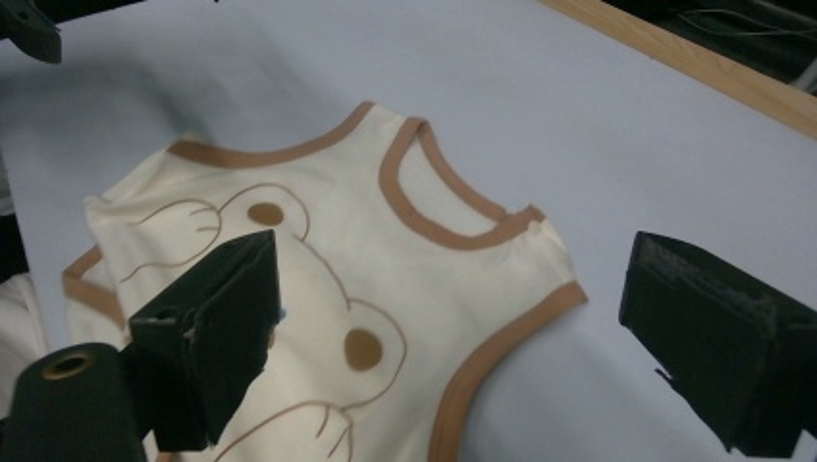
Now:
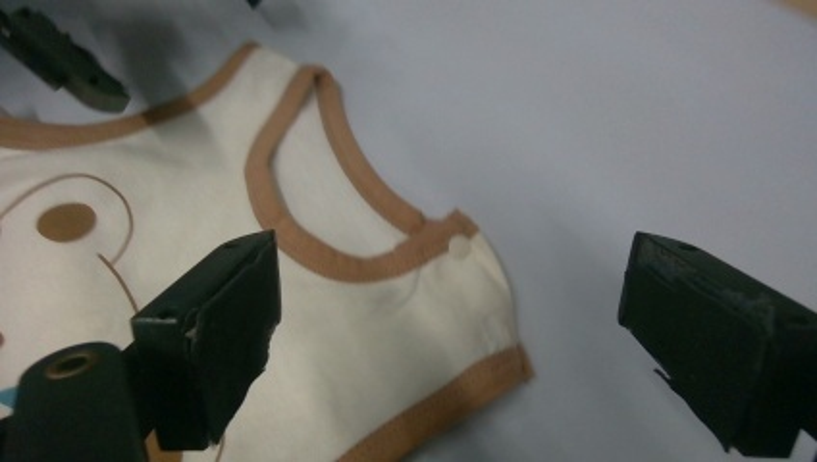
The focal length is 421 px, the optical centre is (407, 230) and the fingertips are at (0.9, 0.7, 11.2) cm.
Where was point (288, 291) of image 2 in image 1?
[423, 257]
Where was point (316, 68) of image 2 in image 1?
[420, 119]
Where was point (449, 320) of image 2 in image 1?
[534, 268]
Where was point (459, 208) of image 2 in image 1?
[532, 204]
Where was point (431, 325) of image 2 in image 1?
[522, 272]
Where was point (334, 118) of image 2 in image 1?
[433, 152]
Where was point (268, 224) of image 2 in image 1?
[404, 216]
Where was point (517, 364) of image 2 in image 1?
[578, 292]
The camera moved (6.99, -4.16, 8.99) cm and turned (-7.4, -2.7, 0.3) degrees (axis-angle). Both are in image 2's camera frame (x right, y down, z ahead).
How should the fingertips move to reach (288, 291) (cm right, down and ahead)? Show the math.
Same point in image 1: (423, 257)
Lens distortion: small
Corrected for the turn = (423, 257) rotated by (7.4, 2.7, -0.3) degrees = (443, 202)
Disparity in x = 443 − 288 = 155 px
Pixels from centre = 443 − 407 = 36 px
Depth = (focal length × move right − pixels from centre × move ahead) / disparity = (421 × 6.99 − 36 × 8.99) / 155 = (2942.79 − 323.64) / 155 = 2619.15 / 155 = 16.9 cm
Right of the camera = (x − centre x) × depth / focal length = (288 − 407) × 16.9 / 421 = -4.8 cm
Down from the camera = (y − centre y) × depth / focal length = (291 − 230) × 16.9 / 421 = 2.4 cm
Offset = (right, down, depth) − fingertips = (-4.8, 2.4, 16.9) − (0.9, 0.7, 11.2) = (-5.7, 1.7, 5.7) cm
Is that point where the fingertips would close? no
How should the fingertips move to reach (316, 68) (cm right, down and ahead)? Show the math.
Same point in image 1: (420, 119)
Lens distortion: small
Corrected for the turn = (420, 119) rotated by (7.4, 2.7, -0.3) degrees = (440, 58)
Disparity in x = 440 − 316 = 124 px
Pixels from centre = 440 − 407 = 33 px
Depth = (focal length × move right − pixels from centre × move ahead) / disparity = (421 × 6.99 − 33 × 8.99) / 124 = (2942.79 − 296.67) / 124 = 2646.12 / 124 = 21.3 cm
Right of the camera = (x − centre x) × depth / focal length = (316 − 407) × 21.3 / 421 = -4.6 cm
Down from the camera = (y − centre y) × depth / focal length = (68 − 230) × 21.3 / 421 = -8.2 cm
Offset = (right, down, depth) − fingertips = (-4.6, -8.2, 21.3) − (0.9, 0.7, 11.2) = (-5.5, -8.9, 10.1) cm
Is that point where the fingertips would close? no
